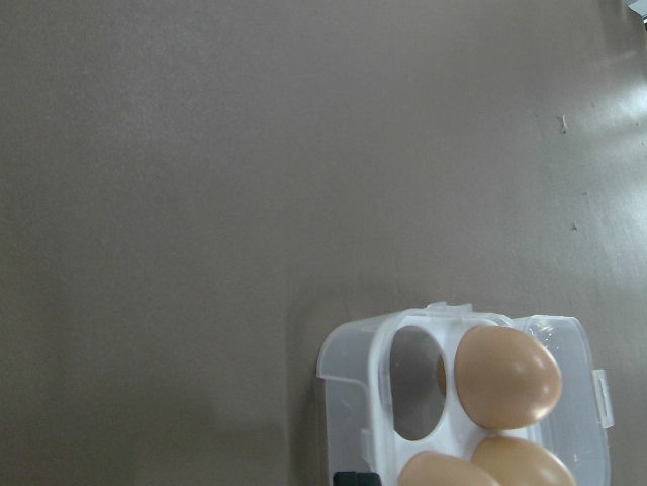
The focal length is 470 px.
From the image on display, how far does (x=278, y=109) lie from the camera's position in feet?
0.666

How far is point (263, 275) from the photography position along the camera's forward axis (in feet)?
0.590

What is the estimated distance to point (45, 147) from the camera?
0.455ft

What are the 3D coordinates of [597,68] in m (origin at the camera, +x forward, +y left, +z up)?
(0.553, -0.323, 0.209)

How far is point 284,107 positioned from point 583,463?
0.882ft

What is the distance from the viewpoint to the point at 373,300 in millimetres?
217

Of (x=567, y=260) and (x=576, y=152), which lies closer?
(x=567, y=260)

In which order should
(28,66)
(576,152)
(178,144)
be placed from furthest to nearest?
1. (576,152)
2. (178,144)
3. (28,66)

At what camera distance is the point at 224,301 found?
0.547ft

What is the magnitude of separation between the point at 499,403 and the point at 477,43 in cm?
27.3

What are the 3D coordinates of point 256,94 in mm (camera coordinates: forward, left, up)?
(197, 28, 63)

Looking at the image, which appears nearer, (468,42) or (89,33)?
(89,33)

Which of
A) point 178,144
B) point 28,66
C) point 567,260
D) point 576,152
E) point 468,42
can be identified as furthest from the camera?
point 576,152

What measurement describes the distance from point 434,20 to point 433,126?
0.082 meters

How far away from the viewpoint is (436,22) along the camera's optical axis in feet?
1.027

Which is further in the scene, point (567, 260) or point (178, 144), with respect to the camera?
point (567, 260)

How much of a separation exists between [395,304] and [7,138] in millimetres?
166

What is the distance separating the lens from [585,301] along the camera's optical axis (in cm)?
38.1

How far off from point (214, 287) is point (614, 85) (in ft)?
2.031

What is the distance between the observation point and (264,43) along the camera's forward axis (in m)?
0.206

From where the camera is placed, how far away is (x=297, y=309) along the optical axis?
7.37 inches

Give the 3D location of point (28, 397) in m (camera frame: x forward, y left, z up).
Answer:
(0.123, 0.078, -0.040)

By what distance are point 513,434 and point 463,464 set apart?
4.9 cm
